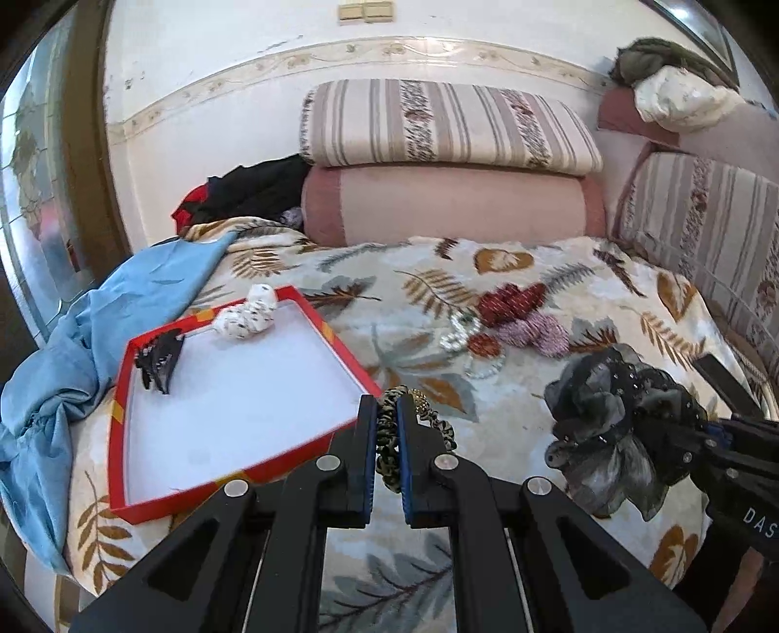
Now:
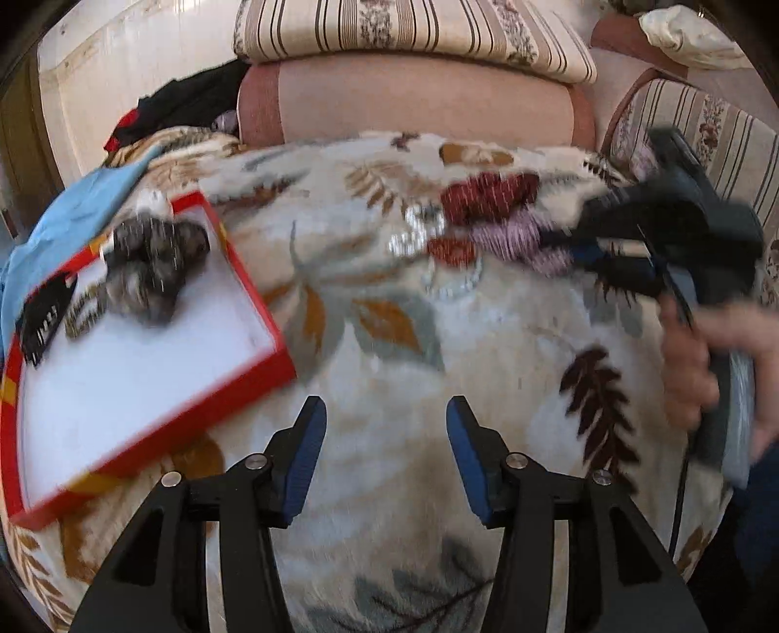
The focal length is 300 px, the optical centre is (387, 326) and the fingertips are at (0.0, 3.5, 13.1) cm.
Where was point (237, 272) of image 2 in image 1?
[339, 355]
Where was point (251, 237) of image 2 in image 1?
[343, 332]
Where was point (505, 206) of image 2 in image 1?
[522, 311]
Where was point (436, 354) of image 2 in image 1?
[473, 412]
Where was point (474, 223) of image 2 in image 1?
[500, 325]
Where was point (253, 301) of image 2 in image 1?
[354, 373]
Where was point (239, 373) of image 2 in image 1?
[348, 423]
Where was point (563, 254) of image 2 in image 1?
[562, 343]
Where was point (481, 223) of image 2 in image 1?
[505, 324]
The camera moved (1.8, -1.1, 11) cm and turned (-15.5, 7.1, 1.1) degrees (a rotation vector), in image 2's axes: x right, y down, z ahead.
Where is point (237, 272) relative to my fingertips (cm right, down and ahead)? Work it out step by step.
Match in image 1: (339, 355)
Lens distortion: too large to triangulate
Depth by eye ≈ 18.9 cm
Right of the camera ≈ -10.5 cm
Down from the camera ≈ -3.7 cm
Offset = (right, down, depth) − fingertips = (-10.5, -3.7, 18.9) − (0.0, 3.5, 13.1) = (-10.5, -7.2, 5.8) cm
Between the fingers? no
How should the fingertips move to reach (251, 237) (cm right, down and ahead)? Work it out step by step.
Match in image 1: (343, 332)
Lens distortion: too large to triangulate
Depth by eye ≈ 23.1 cm
Right of the camera ≈ -11.7 cm
Down from the camera ≈ -7.6 cm
Offset = (right, down, depth) − fingertips = (-11.7, -7.6, 23.1) − (0.0, 3.5, 13.1) = (-11.7, -11.1, 10.0) cm
Between the fingers? no
